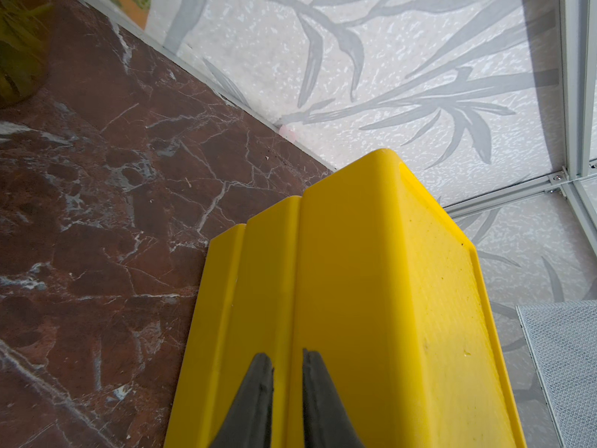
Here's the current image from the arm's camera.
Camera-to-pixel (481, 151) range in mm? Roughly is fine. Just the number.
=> 590
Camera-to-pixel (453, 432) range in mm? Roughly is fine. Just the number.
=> 117
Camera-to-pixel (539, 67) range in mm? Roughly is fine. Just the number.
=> 413
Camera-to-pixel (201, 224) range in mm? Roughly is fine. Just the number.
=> 296
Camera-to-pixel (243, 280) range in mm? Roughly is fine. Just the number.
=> 210
